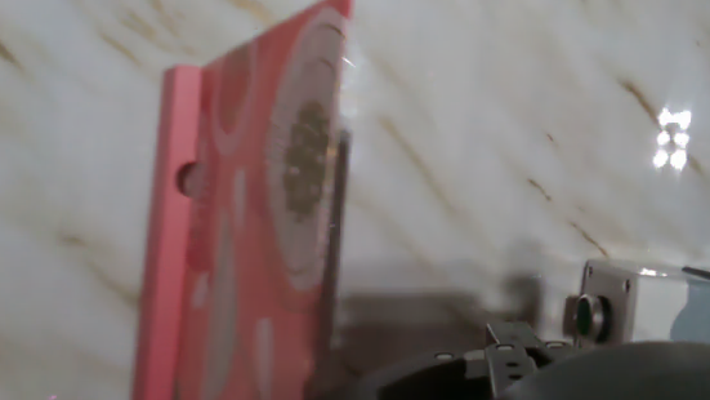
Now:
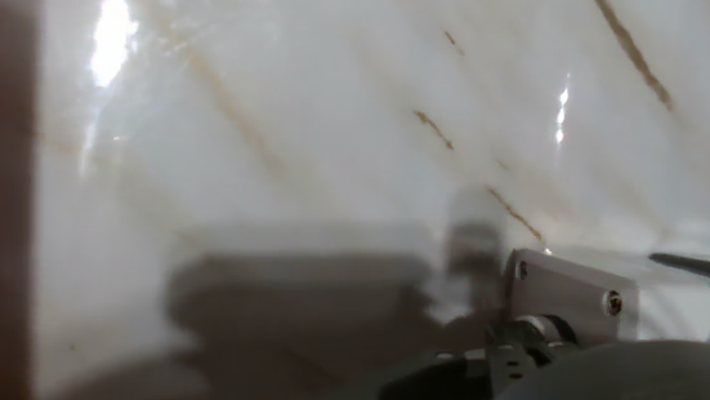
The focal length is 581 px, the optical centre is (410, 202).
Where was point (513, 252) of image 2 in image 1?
[586, 262]
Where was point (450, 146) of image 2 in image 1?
[549, 199]
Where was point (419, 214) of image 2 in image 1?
[529, 237]
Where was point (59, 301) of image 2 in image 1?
[352, 274]
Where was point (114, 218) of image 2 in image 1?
[376, 235]
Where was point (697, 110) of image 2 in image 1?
out of view
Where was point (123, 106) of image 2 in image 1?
[381, 181]
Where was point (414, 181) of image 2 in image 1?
[526, 218]
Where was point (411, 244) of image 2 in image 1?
[525, 254]
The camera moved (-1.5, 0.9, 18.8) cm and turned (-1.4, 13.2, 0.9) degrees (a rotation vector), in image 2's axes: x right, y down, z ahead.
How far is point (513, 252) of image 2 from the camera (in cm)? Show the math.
Same point in image 1: (586, 262)
Lens distortion: small
With the camera's turn undone = (586, 262) rotated by (1.4, -13.2, -0.9) degrees = (448, 244)
Disparity in x = 448 - 513 = -65 px
Pixels from centre = 448 - 410 = 38 px
Depth = (focal length × move right - pixels from centre × move ahead) / disparity = (581 × (-1.5) - 38 × 18.8) / (-65) = (-871.5 - 714.4) / (-65) = -1585.9 / (-65) = 24.4 cm
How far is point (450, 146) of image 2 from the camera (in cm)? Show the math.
Same point in image 1: (549, 199)
Lens distortion: small
With the camera's turn undone = (549, 199) rotated by (1.4, -13.2, -0.9) degrees = (412, 184)
Disparity in x = 412 - 450 = -38 px
Pixels from centre = 412 - 410 = 2 px
Depth = (focal length × move right - pixels from centre × move ahead) / disparity = (581 × (-1.5) - 2 × 18.8) / (-38) = (-871.5 - 37.6) / (-38) = -909.1 / (-38) = 23.9 cm
